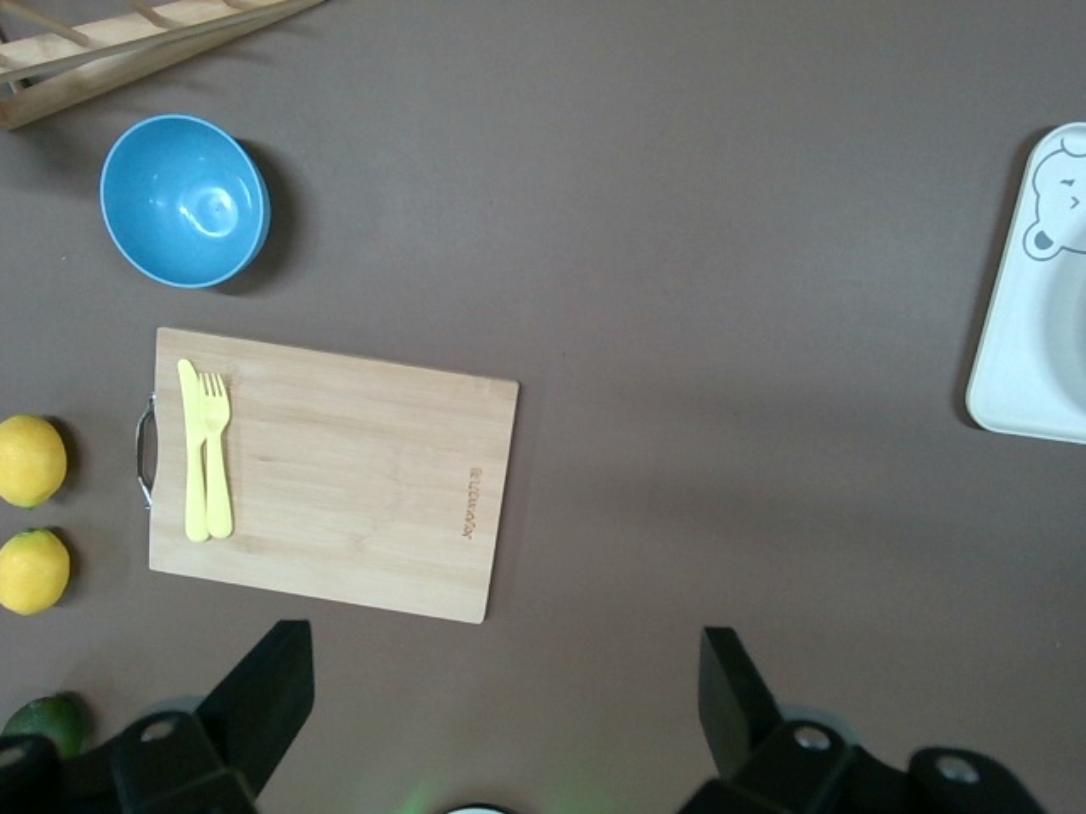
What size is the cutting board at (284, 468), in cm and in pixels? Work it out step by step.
Real size ≈ 32.6 cm
Edges: (157, 448), (501, 503)
Size in pixels = √((501 − 157)² + (503 − 448)²) = 348 px
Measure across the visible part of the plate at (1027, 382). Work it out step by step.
Real size ≈ 23.1 cm
Edges: (1026, 170), (1026, 434)
Size in pixels = 434 − 170 = 264 px
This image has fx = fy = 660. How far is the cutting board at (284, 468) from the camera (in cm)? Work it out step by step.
Distance = focal length × real size ÷ size in pixels = 660 × 32.6 ÷ 348 = 61.8 cm
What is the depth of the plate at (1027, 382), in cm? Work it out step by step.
Distance = focal length × real size ÷ size in pixels = 660 × 23.1 ÷ 264 = 57.8 cm
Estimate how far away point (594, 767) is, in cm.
67.6
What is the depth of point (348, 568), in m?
0.629
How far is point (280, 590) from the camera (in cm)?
64.3
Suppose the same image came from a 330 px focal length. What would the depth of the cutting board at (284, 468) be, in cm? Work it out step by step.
Distance = focal length × real size ÷ size in pixels = 330 × 32.6 ÷ 348 = 30.9 cm
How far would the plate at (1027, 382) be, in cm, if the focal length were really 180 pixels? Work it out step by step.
Distance = focal length × real size ÷ size in pixels = 180 × 23.1 ÷ 264 = 15.8 cm
